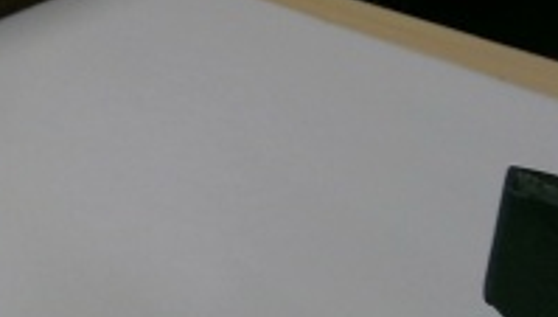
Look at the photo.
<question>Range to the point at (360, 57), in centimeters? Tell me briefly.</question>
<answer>The point at (360, 57) has a depth from the camera of 45.4 centimeters.</answer>
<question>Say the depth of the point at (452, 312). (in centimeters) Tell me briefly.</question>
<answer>Measured from the camera, the point at (452, 312) is 28.4 centimeters away.</answer>
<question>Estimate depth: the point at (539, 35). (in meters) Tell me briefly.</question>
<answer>The depth of the point at (539, 35) is 1.542 meters.</answer>
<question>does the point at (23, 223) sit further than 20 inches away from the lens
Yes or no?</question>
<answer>no</answer>
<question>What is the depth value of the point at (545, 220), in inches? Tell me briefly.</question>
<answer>The camera sees the point at (545, 220) at a depth of 3.6 inches.</answer>
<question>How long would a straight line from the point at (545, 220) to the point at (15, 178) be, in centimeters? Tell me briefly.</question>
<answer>Going straight from the point at (545, 220) to the point at (15, 178) covers 29.6 centimeters.</answer>
